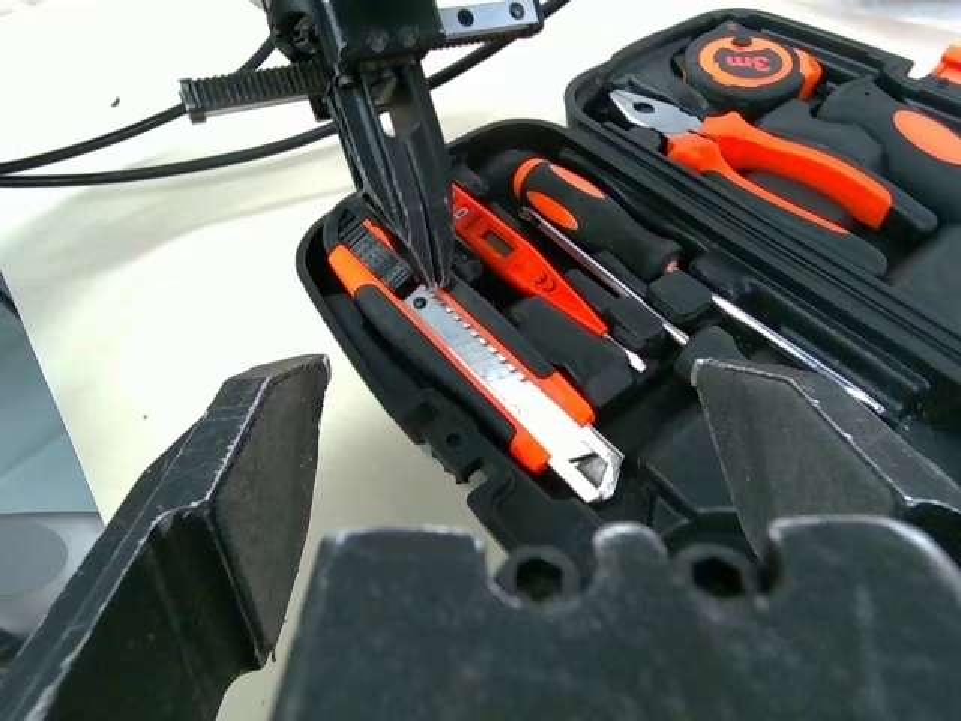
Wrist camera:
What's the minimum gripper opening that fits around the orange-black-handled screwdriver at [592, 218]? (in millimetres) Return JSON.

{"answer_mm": 22}

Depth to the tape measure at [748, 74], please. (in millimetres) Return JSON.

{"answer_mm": 282}

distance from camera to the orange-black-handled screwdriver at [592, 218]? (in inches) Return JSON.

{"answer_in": 9}

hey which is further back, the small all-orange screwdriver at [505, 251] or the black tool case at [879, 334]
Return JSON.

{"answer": "small all-orange screwdriver"}

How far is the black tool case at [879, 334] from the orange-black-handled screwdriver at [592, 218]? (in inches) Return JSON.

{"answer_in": 4}

